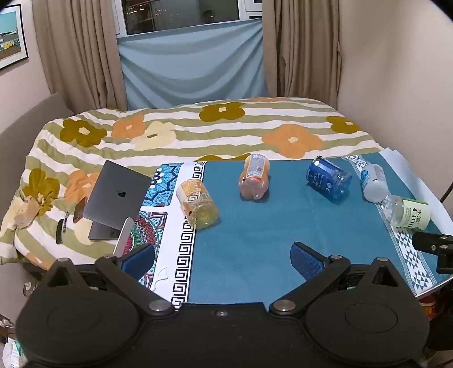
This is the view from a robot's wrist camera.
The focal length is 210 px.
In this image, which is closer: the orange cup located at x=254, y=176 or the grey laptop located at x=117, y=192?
the orange cup
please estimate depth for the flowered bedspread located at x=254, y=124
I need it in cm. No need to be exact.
approx. 99 centimeters
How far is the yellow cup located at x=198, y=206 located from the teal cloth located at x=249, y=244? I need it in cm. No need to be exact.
approx. 11 centimeters
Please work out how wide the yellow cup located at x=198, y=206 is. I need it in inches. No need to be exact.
approx. 2 inches
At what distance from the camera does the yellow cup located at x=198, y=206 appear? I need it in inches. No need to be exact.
approx. 14 inches
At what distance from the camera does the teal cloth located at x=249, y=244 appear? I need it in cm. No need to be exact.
approx. 34 centimeters
